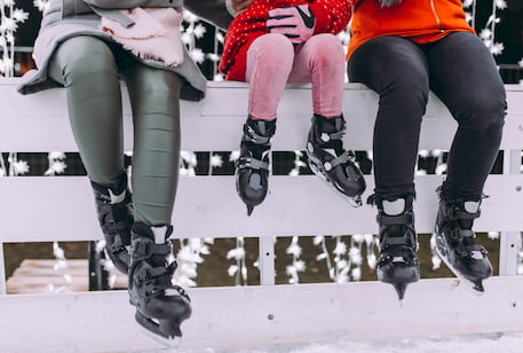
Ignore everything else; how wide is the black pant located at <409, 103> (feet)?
About 1.1 ft.
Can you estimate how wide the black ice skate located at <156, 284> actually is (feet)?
About 0.4 ft.
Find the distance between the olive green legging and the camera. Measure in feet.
About 6.0 ft.
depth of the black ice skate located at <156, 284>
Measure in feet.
About 5.8 ft.
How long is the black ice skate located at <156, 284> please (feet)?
About 0.9 ft.
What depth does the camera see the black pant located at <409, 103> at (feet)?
About 6.4 ft.
